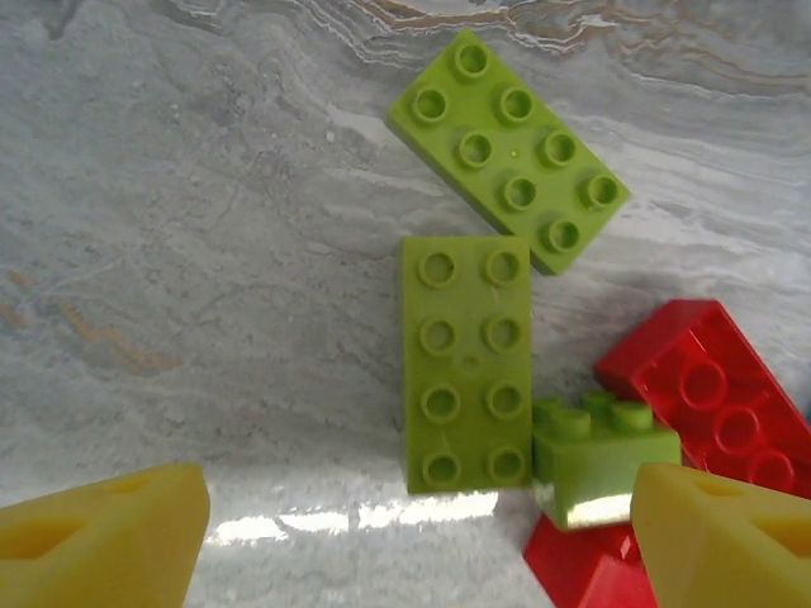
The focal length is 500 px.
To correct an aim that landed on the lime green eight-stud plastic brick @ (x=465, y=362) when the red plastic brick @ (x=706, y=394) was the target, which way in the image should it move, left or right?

right

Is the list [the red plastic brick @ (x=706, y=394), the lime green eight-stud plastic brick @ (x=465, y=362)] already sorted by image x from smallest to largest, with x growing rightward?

no

